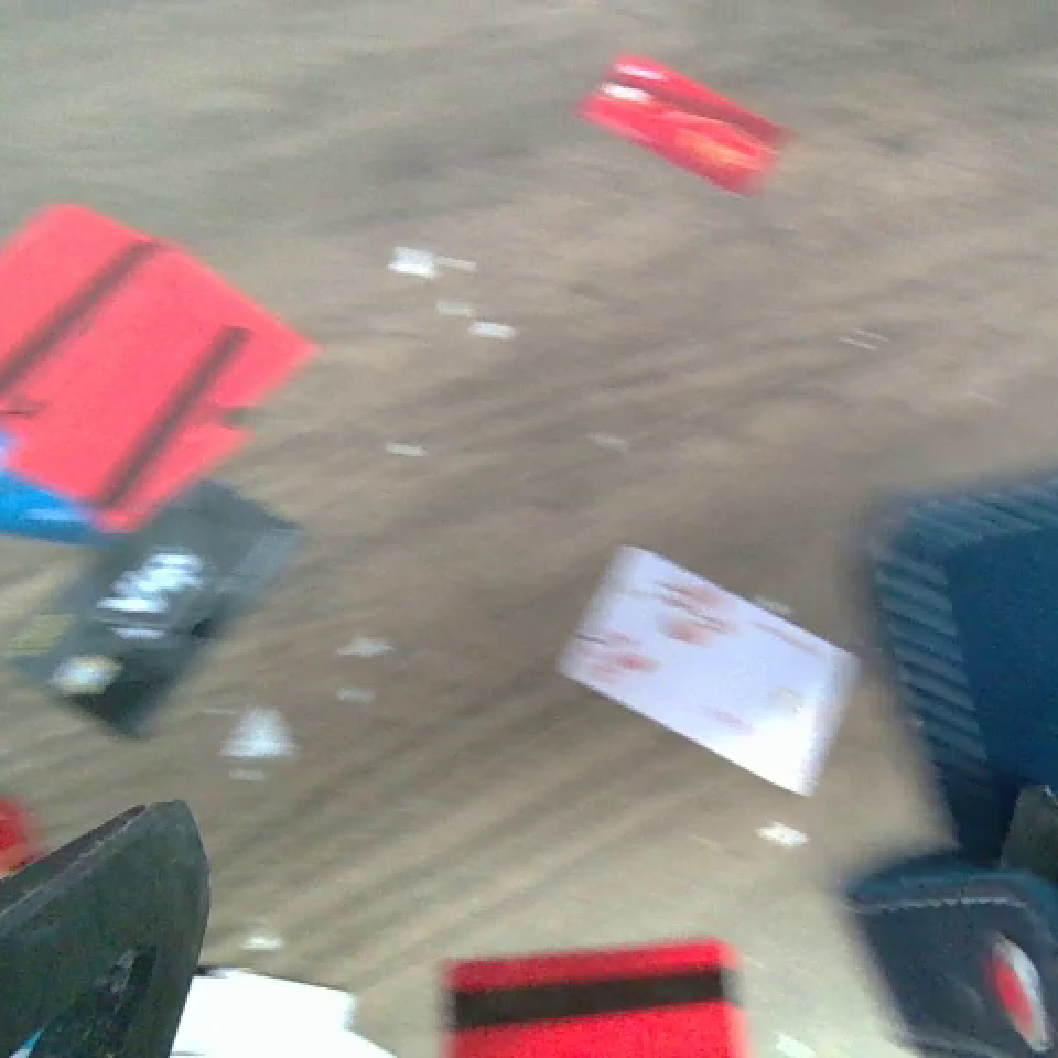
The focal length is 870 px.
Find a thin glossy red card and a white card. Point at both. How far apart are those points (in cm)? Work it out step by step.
Thin glossy red card: pixel (646, 100), depth ≈ 41.0 cm
White card: pixel (666, 644), depth ≈ 29.8 cm
Gap in the image plane ≈ 24.5 cm
Depth gap = 41.0 - 29.8 = 11.2 cm
Total distance = √(gap in the image plane² + depth gap²) = √(24.5² + 11.2²) = 26.9 cm
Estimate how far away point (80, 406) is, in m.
0.304
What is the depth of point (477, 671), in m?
0.286
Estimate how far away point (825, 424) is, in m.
0.346
